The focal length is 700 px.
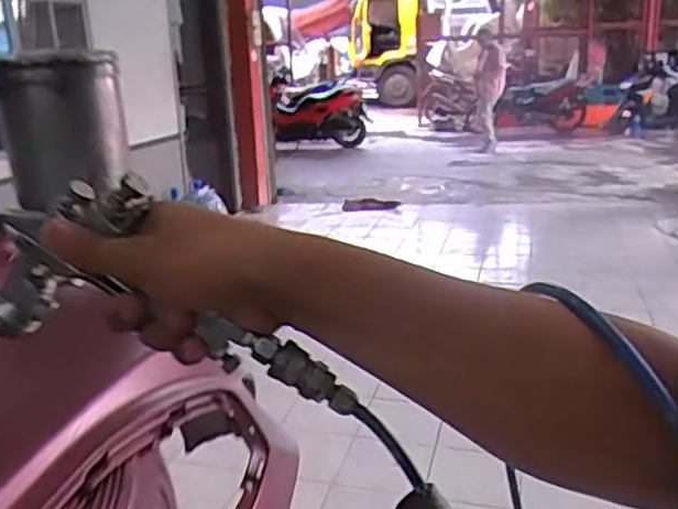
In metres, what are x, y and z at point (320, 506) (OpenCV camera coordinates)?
(-0.056, 0.781, 2.176)

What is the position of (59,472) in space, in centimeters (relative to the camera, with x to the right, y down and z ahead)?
(-23.5, 18.3, 58.8)

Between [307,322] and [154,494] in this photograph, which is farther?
[154,494]

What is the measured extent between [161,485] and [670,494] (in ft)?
1.527

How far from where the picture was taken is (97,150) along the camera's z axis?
0.441m

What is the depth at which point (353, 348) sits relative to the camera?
1.261 feet

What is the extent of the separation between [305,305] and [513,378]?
11.6 cm

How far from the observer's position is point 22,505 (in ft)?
1.782

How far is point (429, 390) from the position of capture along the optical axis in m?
0.382

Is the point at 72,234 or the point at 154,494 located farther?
the point at 154,494

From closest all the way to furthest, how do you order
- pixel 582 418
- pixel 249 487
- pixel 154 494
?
1. pixel 582 418
2. pixel 154 494
3. pixel 249 487

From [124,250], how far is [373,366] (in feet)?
0.488

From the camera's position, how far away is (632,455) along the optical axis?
35.9 centimetres

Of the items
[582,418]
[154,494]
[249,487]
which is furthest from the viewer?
[249,487]

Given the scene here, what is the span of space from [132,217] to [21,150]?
0.347 feet

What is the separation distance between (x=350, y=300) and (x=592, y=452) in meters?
0.148

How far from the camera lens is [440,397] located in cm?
38.3

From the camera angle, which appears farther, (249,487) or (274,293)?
(249,487)

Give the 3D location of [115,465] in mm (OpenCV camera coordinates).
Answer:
(-204, 192, 636)

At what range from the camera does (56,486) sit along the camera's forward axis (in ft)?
1.896

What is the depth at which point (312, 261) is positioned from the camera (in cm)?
37.4

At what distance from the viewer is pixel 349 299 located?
373 mm

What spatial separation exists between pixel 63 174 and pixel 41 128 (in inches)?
1.20
